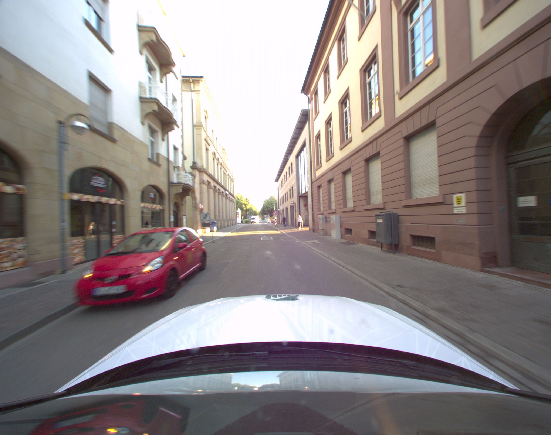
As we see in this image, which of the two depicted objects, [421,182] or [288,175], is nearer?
[421,182]

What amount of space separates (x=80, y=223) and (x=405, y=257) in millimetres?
12879

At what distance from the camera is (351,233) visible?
11475 mm

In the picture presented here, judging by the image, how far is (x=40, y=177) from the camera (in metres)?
5.95

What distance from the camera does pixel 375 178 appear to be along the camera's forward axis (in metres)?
9.37

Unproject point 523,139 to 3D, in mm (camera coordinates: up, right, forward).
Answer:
(1921, 6188, 5232)

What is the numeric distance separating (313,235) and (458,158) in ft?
38.0

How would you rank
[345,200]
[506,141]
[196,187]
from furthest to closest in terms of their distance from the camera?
[196,187]
[345,200]
[506,141]

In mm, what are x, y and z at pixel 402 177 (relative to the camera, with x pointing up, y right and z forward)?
(1349, 4343, 7259)

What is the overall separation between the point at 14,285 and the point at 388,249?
1124 centimetres

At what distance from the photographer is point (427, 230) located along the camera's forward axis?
20.4ft

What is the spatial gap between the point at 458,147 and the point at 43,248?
11.7 m

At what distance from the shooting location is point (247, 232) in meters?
24.0

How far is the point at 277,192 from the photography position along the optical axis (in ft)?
185

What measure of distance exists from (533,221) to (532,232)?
230 millimetres

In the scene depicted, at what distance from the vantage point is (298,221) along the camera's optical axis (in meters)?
24.4

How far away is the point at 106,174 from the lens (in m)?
9.27

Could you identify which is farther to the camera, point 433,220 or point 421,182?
point 421,182

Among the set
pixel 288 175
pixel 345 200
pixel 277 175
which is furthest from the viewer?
pixel 277 175

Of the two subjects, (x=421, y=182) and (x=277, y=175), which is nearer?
(x=421, y=182)

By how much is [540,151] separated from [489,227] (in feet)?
5.71

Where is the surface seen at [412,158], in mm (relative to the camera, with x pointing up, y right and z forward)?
(1956, 4555, 7069)

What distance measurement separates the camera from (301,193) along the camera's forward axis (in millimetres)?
25694
